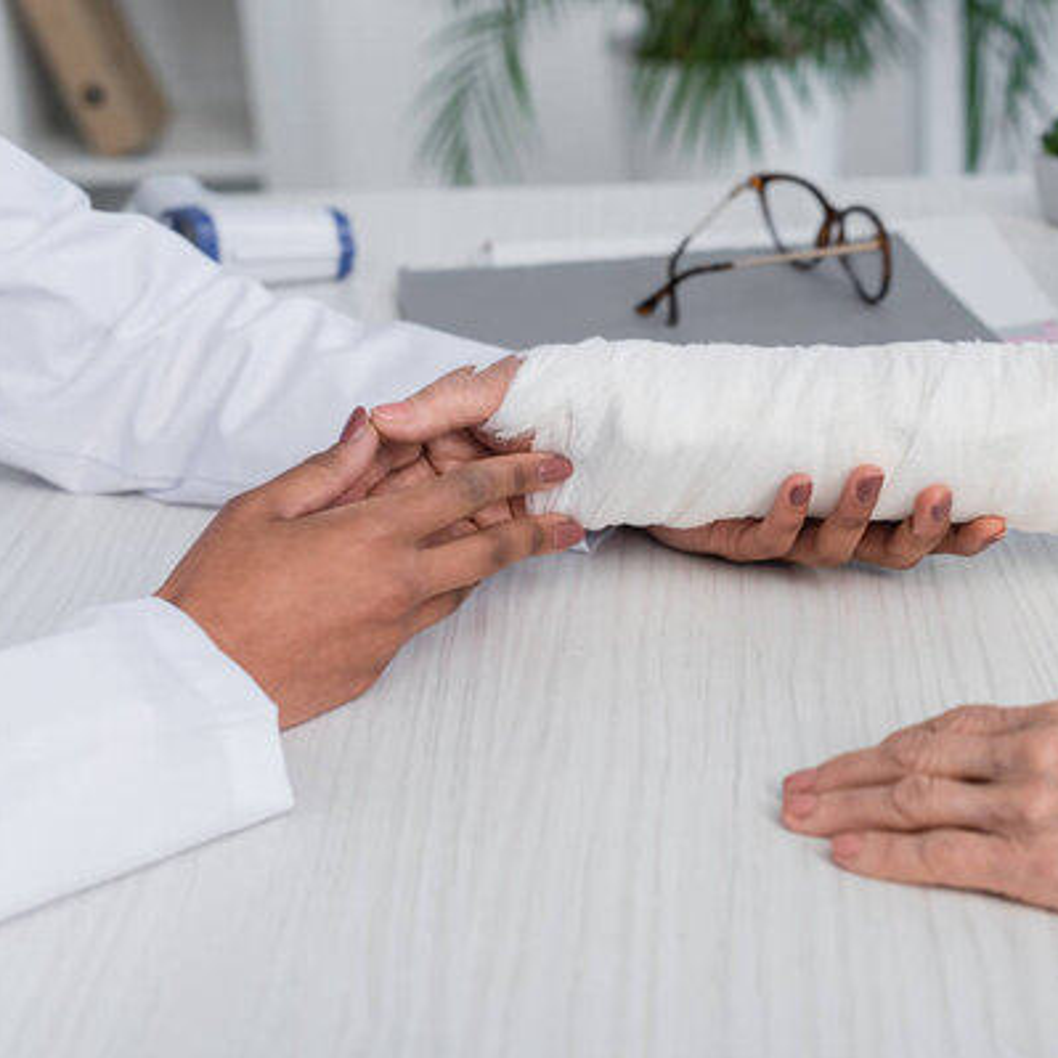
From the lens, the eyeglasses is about 114.6 centimeters away.
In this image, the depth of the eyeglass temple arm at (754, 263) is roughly 114.3 centimeters.
